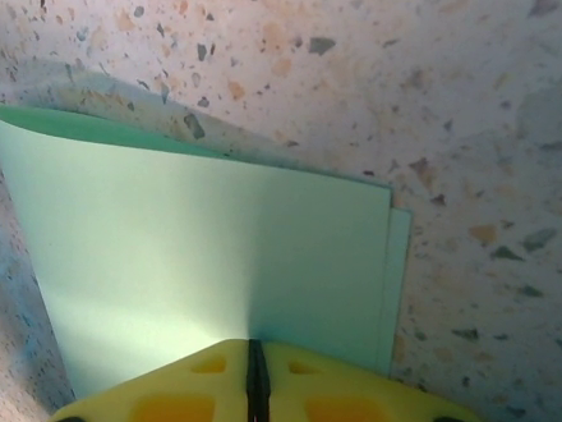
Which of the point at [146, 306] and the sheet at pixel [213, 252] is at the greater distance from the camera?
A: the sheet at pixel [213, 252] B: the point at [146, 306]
B: the point at [146, 306]
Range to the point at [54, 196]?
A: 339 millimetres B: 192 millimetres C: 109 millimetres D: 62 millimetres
C: 109 millimetres
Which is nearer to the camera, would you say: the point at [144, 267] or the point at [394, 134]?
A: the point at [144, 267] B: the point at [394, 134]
B: the point at [394, 134]
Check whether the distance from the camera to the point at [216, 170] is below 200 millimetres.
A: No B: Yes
B: Yes
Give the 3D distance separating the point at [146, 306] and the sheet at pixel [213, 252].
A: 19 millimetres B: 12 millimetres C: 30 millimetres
C: 30 millimetres
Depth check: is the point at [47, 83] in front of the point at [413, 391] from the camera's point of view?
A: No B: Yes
A: No
